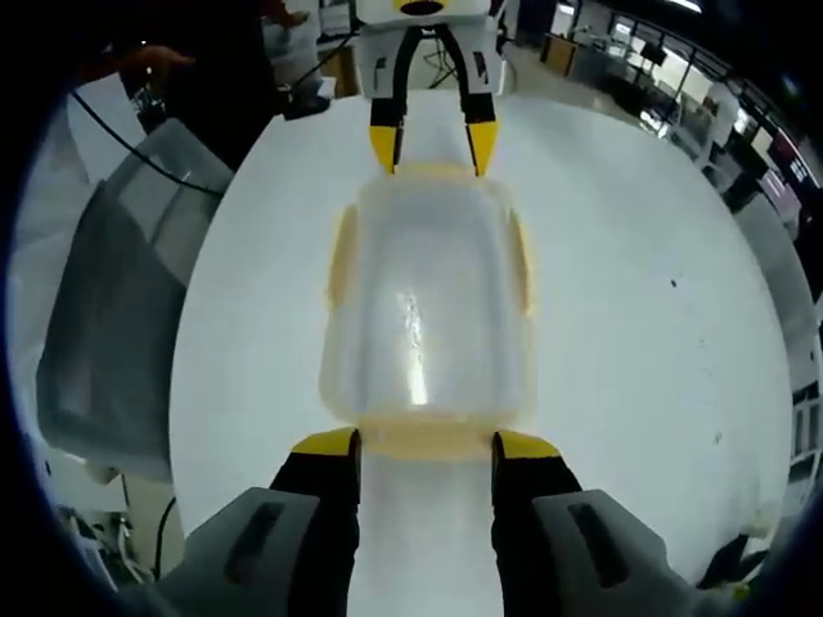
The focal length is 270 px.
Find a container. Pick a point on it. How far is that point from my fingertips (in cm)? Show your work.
Where the fingertips would meet: pixel (445, 424), depth ≈ 12.8 cm
Container: pixel (427, 354), depth ≈ 18.3 cm
Ahead = object depth - fingertip depth = 18.3 - 12.8 = 5.5 cm
Right of the fingertips ≈ -0.8 cm
Down from the fingertips ≈ -2.8 cm
Distance = √(ahead² + right² + down²) = √(5.5² + (-0.8)² + (-2.8)²) = 6.2 cm
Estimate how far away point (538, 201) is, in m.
0.272
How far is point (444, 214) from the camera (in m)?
0.238
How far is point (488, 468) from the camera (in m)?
0.167
